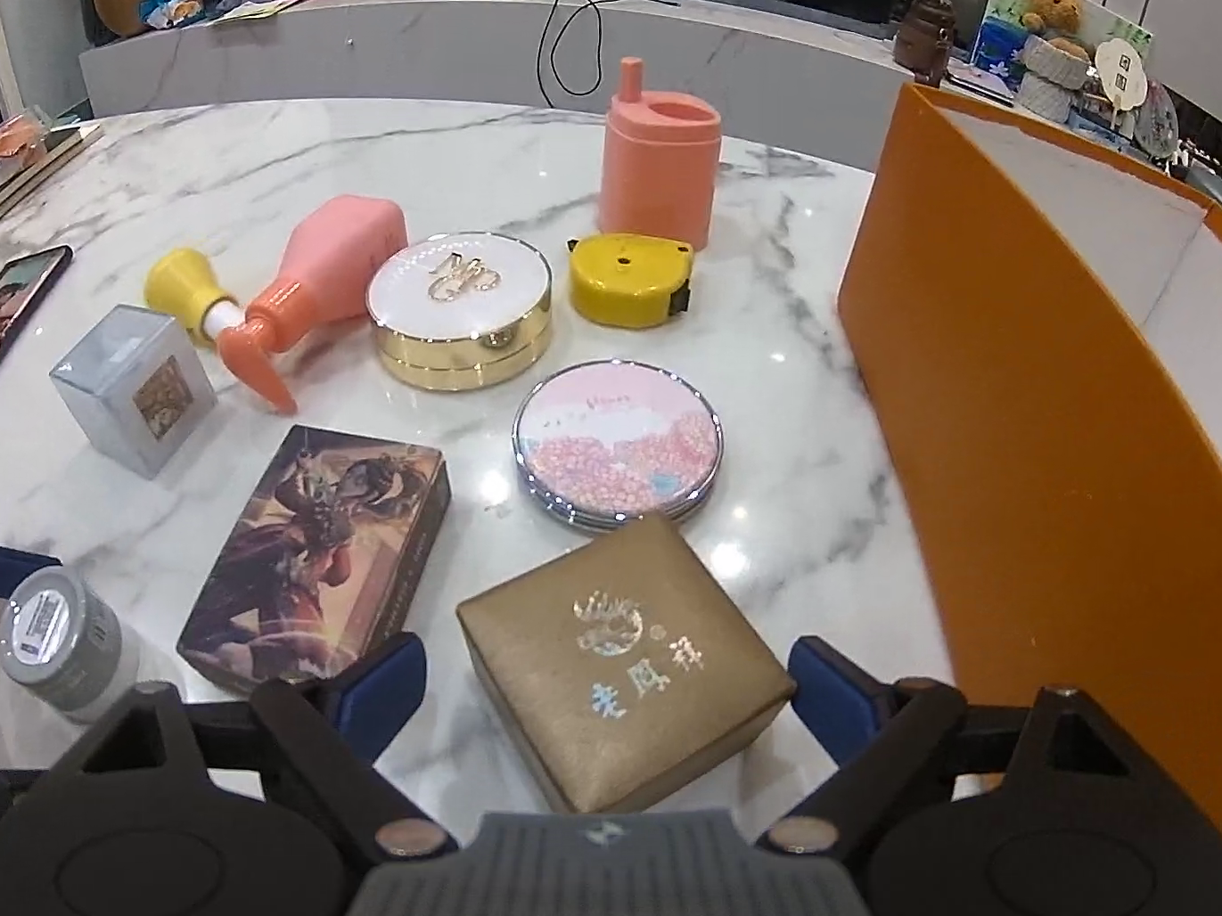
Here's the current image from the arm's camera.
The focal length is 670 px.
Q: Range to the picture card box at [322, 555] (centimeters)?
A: 17.5 cm
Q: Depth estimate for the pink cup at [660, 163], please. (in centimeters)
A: 27.4 cm
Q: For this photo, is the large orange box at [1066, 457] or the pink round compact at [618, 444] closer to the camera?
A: The large orange box
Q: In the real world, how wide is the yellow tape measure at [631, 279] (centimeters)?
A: 5.0 cm
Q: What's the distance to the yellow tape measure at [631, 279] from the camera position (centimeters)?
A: 26.6 cm
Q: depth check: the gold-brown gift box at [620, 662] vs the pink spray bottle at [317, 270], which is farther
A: The pink spray bottle
